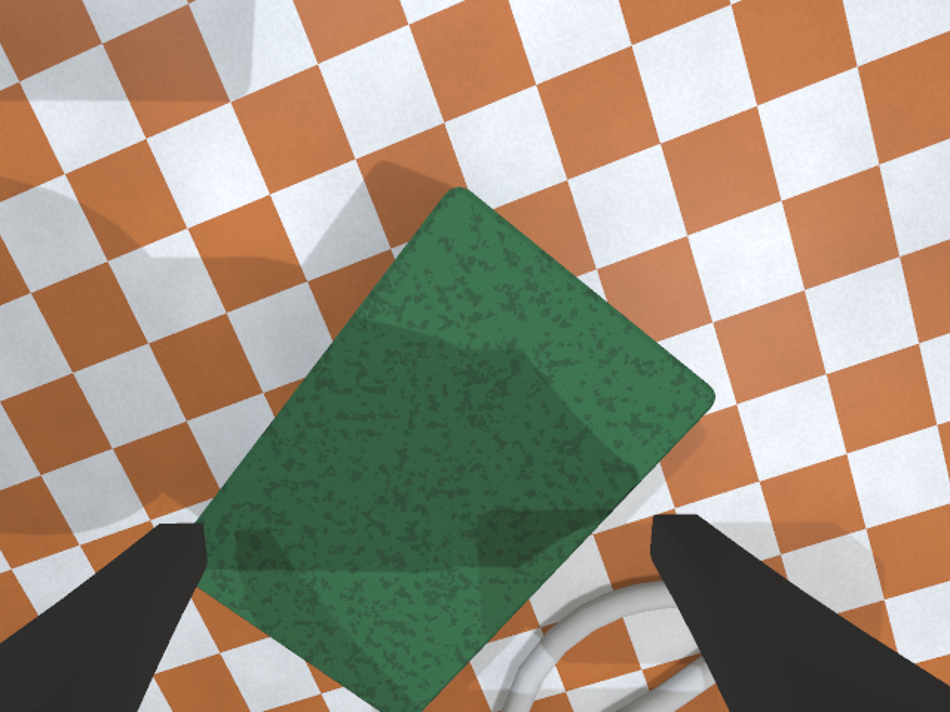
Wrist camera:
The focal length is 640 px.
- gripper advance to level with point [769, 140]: 5 cm
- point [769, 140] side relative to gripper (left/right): right
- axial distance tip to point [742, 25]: 5 cm
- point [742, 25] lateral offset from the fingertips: 6 cm to the right
